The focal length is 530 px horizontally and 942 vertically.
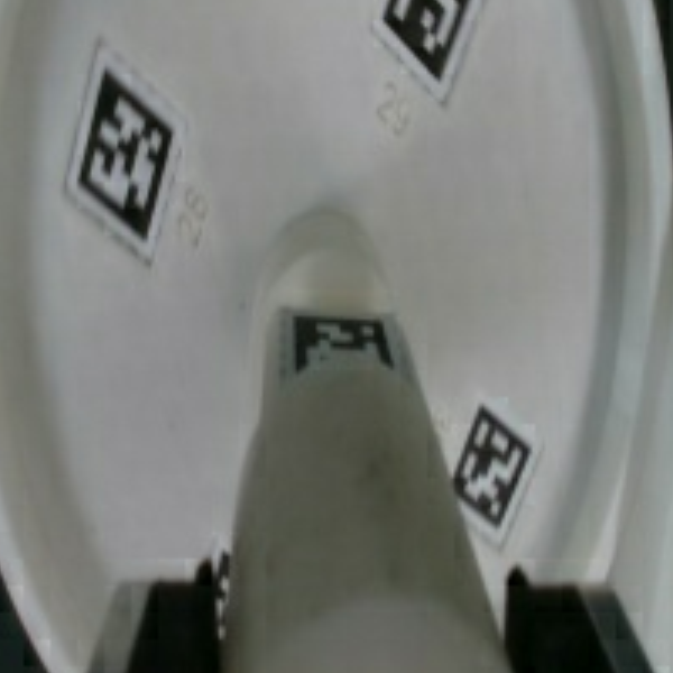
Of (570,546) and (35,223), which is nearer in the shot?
(35,223)

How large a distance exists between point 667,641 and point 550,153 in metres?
0.09

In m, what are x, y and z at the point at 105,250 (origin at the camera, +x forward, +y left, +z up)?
(0.153, 0.067, 0.014)

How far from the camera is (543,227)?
163 mm

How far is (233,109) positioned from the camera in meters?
0.15

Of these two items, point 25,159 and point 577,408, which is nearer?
point 25,159

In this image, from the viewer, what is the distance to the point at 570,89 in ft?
0.51

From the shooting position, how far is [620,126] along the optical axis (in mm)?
154

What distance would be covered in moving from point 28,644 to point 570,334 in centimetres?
18.7

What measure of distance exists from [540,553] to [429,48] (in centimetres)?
10.5

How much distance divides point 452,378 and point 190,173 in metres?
0.09

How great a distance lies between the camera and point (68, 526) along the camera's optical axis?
6.59 inches

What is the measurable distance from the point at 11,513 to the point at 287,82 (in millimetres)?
107

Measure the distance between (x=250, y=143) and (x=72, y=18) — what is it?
0.162ft

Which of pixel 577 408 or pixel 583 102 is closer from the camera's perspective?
pixel 583 102

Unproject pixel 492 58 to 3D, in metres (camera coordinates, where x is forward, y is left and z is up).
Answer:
(0.152, -0.044, 0.044)

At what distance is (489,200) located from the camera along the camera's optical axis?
0.16 m

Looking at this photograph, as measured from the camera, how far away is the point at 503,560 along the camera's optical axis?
0.611ft

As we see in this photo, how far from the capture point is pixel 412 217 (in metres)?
0.16

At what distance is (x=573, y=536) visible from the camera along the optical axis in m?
0.18

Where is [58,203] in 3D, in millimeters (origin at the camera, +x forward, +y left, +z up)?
(149, 78, 21)
